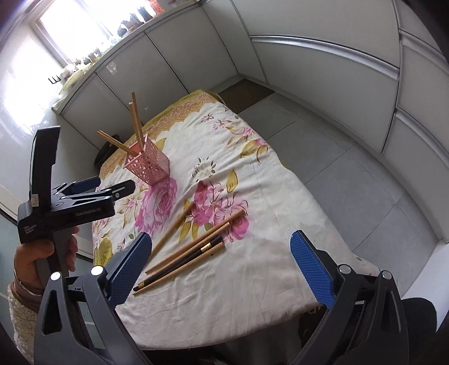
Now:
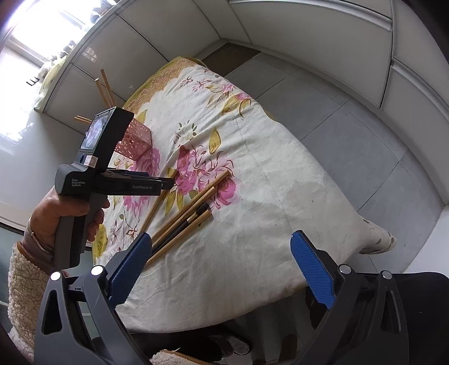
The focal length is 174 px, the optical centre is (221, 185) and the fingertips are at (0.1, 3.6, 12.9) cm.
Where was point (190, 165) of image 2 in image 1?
[207, 200]
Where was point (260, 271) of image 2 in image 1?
[264, 297]
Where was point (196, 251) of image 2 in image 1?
[207, 277]
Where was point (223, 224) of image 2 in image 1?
[234, 256]
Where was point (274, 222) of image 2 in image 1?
[280, 257]
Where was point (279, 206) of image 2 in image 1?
[285, 244]
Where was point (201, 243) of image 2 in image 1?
[212, 271]
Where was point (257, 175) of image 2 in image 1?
[268, 216]
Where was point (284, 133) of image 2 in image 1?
[295, 181]
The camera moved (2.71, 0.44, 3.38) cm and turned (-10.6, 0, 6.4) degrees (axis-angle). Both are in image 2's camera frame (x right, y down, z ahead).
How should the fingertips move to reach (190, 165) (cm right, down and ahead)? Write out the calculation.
Match in image 1: (207, 200)
Lens distortion: small
Corrected for the turn = (207, 200) rotated by (10.6, 0, -6.4) degrees = (207, 169)
Shift in x = 207 − 190 = 17 px
Pixels from centre = 207 − 221 = -14 px
Depth = (focal length × move right − pixels from centre × move ahead) / shift = (174 × 2.71 − (-14) × 3.38) / 17 = (471.54 − (-47.32)) / 17 = 518.86 / 17 = 30.5 cm
Right of the camera ≈ -5.7 cm
Down from the camera ≈ -3.6 cm
Offset = (right, down, depth) − fingertips = (-5.7, -3.6, 30.5) − (0.1, 3.6, 12.9) = (-5.8, -7.2, 17.6) cm
If I closed now, would that point be between the fingertips? no
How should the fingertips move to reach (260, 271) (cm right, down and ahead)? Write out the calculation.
Match in image 1: (264, 297)
Lens distortion: too large to triangulate
Depth by eye ≈ 18.8 cm
Right of the camera ≈ 4.7 cm
Down from the camera ≈ 10.3 cm
Offset = (right, down, depth) − fingertips = (4.7, 10.3, 18.8) − (0.1, 3.6, 12.9) = (4.6, 6.7, 5.9) cm
If I closed now, would that point be between the fingertips? no
